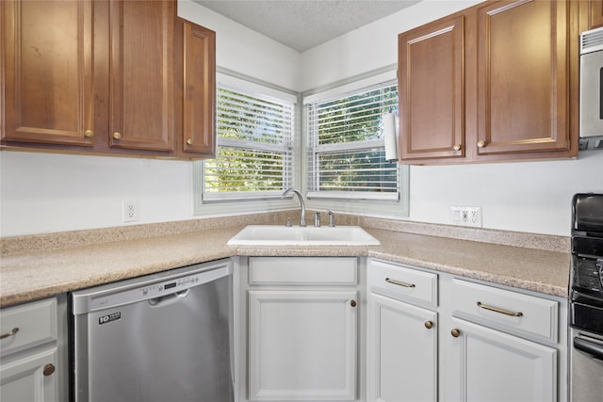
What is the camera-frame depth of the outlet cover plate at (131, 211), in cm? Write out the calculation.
Edges: (130, 200), (130, 222)
Actual size across the line of sight ≈ 12.6 cm
Size in the image = 222 - 200 = 22 px
Focal length ≈ 320 px
Depth = focal length · actual size / size in the image = 320 · 12.6 / 22 = 183.3 cm
